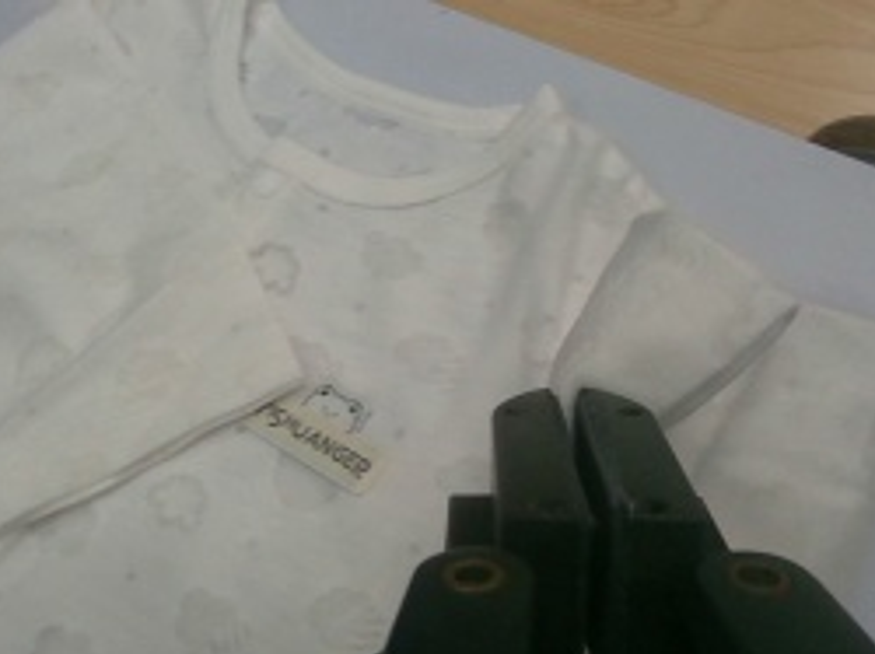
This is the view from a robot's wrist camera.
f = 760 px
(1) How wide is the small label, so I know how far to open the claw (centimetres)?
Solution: 2.1 cm
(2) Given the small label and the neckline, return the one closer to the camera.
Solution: the small label
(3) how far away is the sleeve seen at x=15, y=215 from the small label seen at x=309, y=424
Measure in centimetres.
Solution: 11.9 cm
